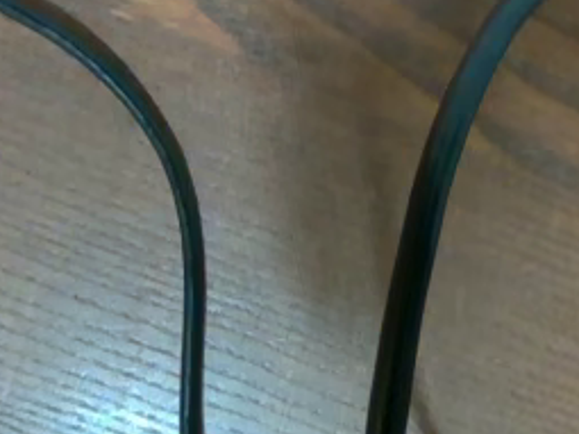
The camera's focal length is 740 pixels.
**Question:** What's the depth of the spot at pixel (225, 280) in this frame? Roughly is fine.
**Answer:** roughly 19 cm

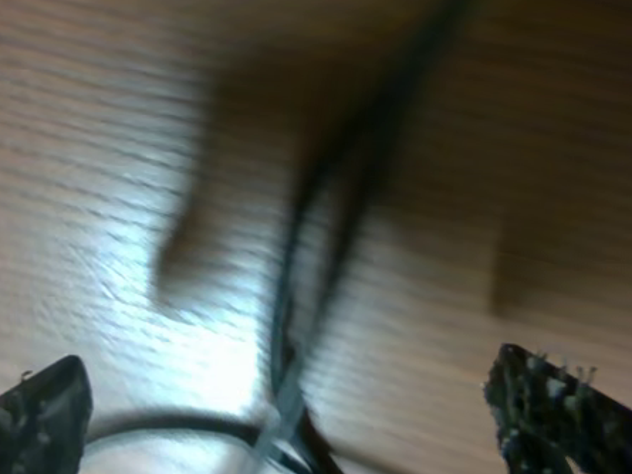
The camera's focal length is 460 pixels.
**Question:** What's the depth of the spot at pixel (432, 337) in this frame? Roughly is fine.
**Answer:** roughly 12 cm

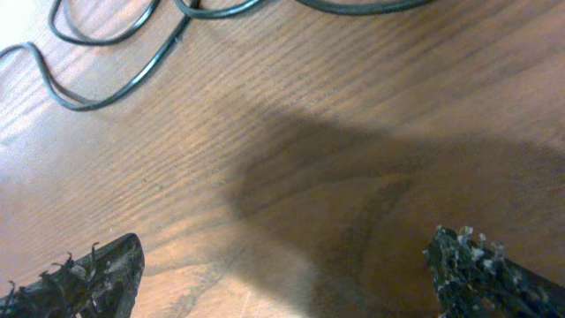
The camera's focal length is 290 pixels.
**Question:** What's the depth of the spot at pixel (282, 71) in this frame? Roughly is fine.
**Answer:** roughly 14 cm

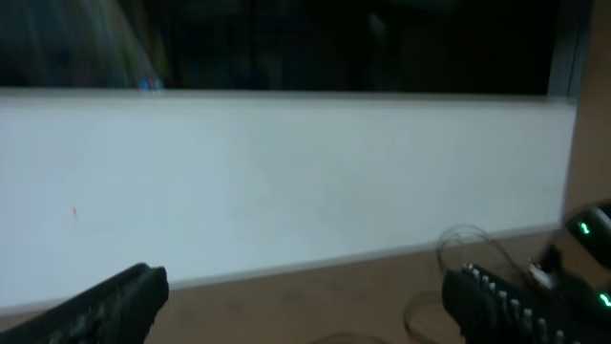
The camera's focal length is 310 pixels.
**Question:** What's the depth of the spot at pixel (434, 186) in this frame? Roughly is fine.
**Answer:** roughly 78 cm

